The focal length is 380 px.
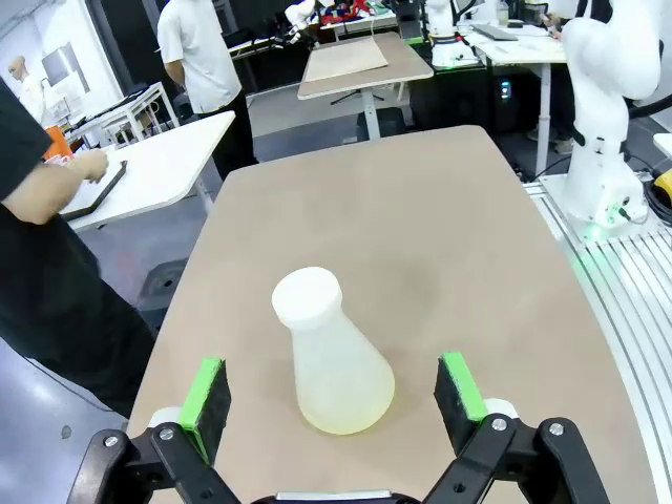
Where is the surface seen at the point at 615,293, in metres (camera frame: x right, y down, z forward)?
(0.492, 0.061, 0.538)

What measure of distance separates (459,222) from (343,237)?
181 millimetres

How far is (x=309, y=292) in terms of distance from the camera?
28.0cm

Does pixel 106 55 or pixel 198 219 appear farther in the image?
pixel 106 55

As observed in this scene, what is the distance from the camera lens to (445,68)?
1509mm

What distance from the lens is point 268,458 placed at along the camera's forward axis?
35.5cm

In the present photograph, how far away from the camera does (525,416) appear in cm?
32.5

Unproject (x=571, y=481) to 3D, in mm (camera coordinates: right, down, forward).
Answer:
(60, 57, 72)

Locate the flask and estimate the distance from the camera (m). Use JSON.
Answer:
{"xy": [332, 357], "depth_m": 0.297}

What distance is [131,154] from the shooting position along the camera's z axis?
124.9cm

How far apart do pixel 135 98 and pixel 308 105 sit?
1.755 m

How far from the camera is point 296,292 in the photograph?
0.926 ft

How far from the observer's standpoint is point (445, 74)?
1.549 meters

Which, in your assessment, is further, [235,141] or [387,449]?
[235,141]

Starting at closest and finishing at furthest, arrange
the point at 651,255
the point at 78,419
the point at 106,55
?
the point at 651,255, the point at 78,419, the point at 106,55

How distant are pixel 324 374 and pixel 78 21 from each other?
17.592 feet

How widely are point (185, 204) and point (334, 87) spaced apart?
1771 mm

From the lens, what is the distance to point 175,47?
1609mm
